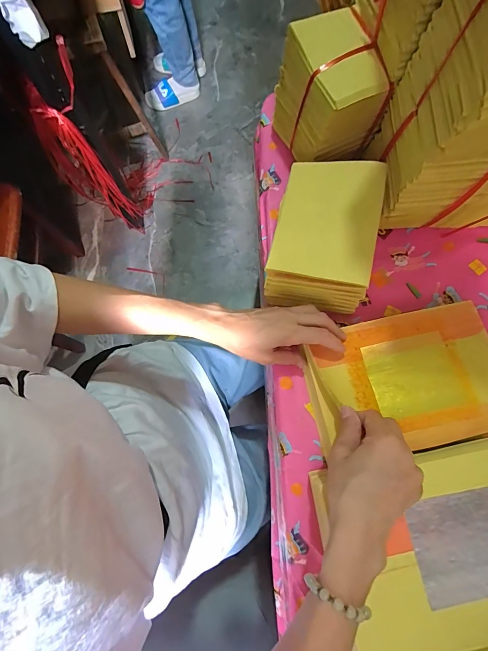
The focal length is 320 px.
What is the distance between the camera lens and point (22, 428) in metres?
0.214

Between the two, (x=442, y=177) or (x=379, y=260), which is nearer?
(x=442, y=177)

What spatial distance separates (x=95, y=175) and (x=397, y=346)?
0.964 m

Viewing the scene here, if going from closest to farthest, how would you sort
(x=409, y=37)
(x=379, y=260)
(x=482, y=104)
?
(x=482, y=104), (x=409, y=37), (x=379, y=260)

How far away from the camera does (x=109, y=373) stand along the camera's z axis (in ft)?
1.608

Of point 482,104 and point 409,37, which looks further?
point 409,37

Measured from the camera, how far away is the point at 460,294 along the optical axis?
1.496 ft

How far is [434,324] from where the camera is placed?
1.366 feet

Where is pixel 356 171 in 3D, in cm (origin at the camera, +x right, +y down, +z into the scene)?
(13.6, -18.5, 39.0)

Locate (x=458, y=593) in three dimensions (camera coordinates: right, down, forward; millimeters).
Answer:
(205, 256, 308)

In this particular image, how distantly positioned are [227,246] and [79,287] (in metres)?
0.984

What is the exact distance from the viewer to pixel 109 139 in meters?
1.240

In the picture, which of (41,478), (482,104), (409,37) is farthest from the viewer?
(409,37)

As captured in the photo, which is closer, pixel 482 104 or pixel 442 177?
pixel 482 104

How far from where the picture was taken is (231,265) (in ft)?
4.127

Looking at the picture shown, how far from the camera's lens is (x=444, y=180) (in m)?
0.359

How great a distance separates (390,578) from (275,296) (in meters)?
0.322

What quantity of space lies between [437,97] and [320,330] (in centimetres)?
25.0

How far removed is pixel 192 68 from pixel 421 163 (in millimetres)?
1327

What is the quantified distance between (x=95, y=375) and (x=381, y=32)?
21.72 inches

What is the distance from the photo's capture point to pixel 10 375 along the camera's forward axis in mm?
268

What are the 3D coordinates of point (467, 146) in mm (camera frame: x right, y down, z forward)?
(212, -169, 306)

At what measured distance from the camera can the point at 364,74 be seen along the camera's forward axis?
37.1cm
